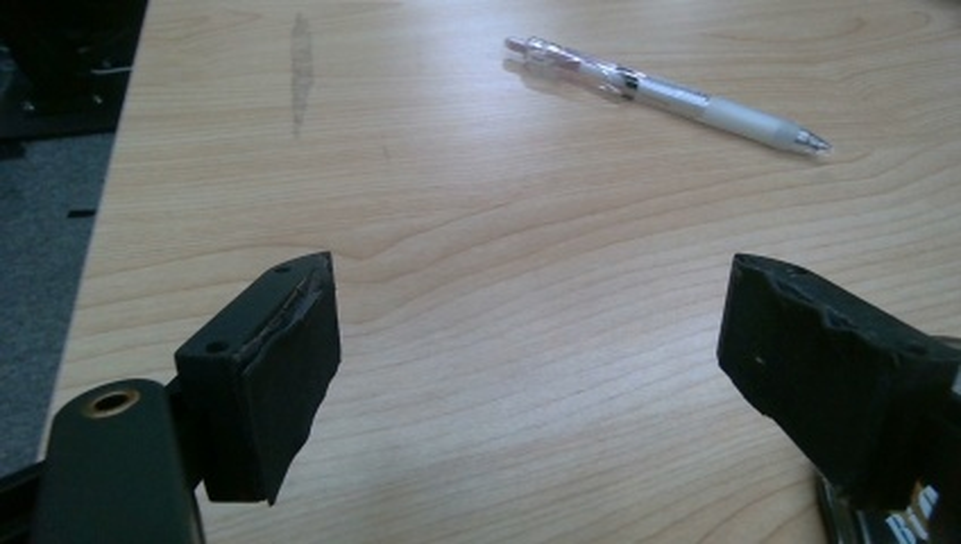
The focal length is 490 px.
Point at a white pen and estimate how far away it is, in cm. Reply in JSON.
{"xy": [719, 112], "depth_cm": 21.0}
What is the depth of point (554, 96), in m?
0.223
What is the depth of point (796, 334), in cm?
7.8
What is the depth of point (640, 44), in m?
0.249
